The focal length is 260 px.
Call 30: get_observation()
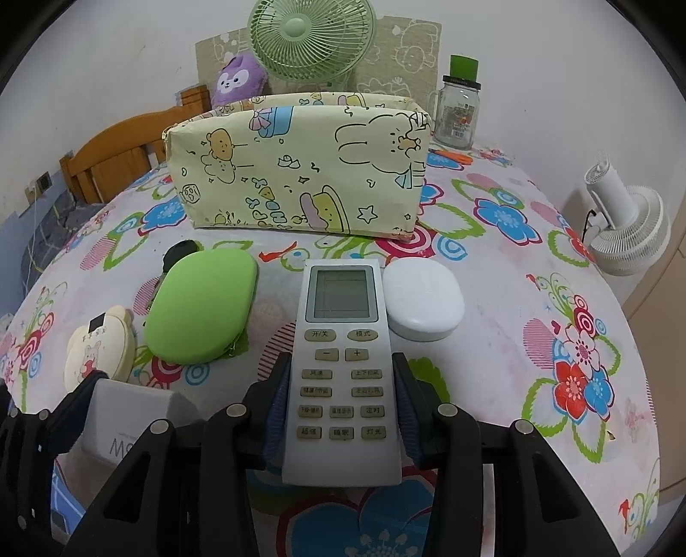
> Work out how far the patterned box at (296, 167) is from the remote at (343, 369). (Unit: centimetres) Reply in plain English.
Measured point to point, the patterned box at (296, 167) and the remote at (343, 369) are 12.8 centimeters apart.
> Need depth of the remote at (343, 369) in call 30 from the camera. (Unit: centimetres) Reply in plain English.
The distance from the camera to the remote at (343, 369) in call 30 comes out to 10.7 centimeters.
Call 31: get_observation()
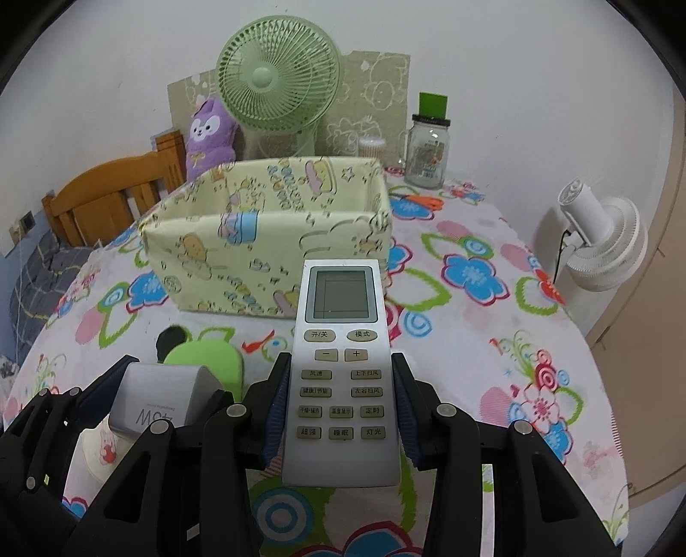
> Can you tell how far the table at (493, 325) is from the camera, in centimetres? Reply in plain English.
The distance between the lens and the table at (493, 325) is 21.4 centimeters.
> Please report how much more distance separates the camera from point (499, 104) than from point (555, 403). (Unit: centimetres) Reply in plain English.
In this image, point (499, 104) is behind point (555, 403) by roughly 26.6 centimeters.
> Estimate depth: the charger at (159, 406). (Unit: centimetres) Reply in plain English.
The range from the camera to the charger at (159, 406) is 9.2 centimeters.
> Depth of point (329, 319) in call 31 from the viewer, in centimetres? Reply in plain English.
In camera coordinates, point (329, 319) in call 31 has a depth of 12.5 centimeters.
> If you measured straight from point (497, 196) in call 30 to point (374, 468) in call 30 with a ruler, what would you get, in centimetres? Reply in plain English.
From point (497, 196) in call 30 to point (374, 468) in call 30 it is 32.0 centimeters.
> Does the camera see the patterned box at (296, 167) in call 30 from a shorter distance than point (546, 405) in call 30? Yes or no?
No
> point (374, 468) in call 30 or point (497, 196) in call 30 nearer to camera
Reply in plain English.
Comparing how far point (374, 468) in call 30 and point (497, 196) in call 30 are from the camera, the nearer is point (374, 468) in call 30.
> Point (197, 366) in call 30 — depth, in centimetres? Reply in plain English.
The z-distance from the camera to point (197, 366) in call 30 is 12.6 centimeters.
